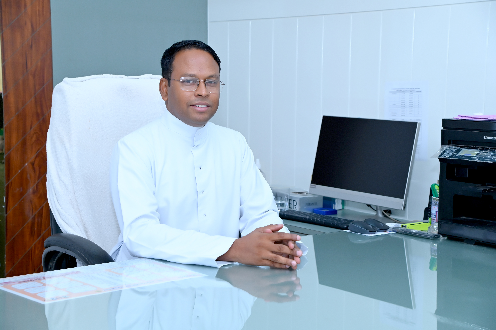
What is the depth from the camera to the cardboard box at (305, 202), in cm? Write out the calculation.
Opposite edges: (289, 202), (322, 203)
Real size parallel to the image plane ~ 13.7 cm
Apparent size = sqrt((322 - 289)**2 + (203 - 202)**2) = 33 px
Focal length ~ 960 px
Depth = focal length * real size / apparent size = 960 * 13.7 / 33 = 398.5 cm
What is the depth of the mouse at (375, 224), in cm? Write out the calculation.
Opposite edges: (364, 219), (387, 230)
Real size parallel to the image plane ~ 8.1 cm
Apparent size = sqrt((387 - 364)**2 + (230 - 219)**2) = 25 px
Depth = focal length * real size / apparent size = 960 * 8.1 / 25 = 311.0 cm
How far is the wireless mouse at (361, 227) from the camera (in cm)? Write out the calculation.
Opposite edges: (349, 224), (377, 230)
Real size parallel to the image plane ~ 9.1 cm
Apparent size = sqrt((377 - 349)**2 + (230 - 224)**2) = 29 px
Depth = focal length * real size / apparent size = 960 * 9.1 / 29 = 301.2 cm
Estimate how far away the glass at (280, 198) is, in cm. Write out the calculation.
Opposite edges: (280, 185), (280, 210)
Real size parallel to the image plane ~ 10.0 cm
Apparent size = 210 - 185 = 25 px
Depth = focal length * real size / apparent size = 960 * 10.0 / 25 = 384.0 cm
